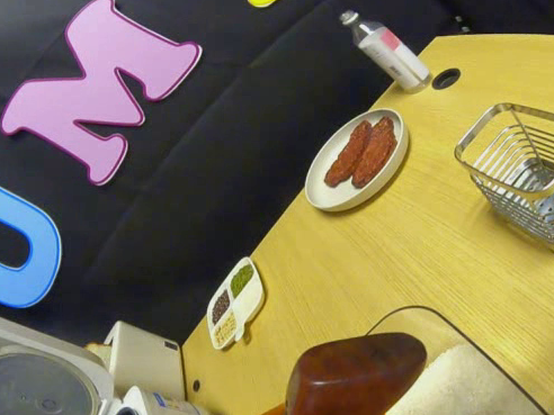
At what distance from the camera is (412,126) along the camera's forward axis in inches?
21.79

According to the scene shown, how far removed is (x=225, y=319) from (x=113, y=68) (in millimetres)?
600

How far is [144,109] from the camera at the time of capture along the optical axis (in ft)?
2.173

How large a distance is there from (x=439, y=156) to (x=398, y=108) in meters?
0.209

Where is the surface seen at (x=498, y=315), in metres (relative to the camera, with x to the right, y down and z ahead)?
(0.199, 0.107, 0.268)

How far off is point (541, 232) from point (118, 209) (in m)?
0.709

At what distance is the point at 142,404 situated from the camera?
1.194ft

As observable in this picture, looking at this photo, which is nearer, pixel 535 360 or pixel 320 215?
pixel 535 360

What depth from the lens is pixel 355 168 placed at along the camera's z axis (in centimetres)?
58.7

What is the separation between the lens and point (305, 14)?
27.61 inches

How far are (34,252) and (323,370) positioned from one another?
0.786 m

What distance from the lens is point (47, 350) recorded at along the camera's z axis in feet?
1.168

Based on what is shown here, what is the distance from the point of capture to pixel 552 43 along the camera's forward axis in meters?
0.383

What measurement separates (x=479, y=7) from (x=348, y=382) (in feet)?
3.463

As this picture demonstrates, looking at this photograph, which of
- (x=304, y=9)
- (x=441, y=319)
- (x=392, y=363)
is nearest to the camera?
(x=392, y=363)

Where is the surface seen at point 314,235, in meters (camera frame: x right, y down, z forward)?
(0.062, 0.052, 0.592)

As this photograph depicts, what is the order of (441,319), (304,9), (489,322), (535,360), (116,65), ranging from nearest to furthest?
(535,360)
(489,322)
(441,319)
(116,65)
(304,9)

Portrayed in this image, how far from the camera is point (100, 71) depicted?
0.608 meters

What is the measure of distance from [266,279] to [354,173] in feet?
0.852

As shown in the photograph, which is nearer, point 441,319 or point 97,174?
point 441,319

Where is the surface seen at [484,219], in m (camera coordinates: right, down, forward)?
(0.223, 0.010, 0.344)

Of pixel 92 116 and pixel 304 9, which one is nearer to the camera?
pixel 92 116

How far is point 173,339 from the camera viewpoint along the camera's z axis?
0.807 metres
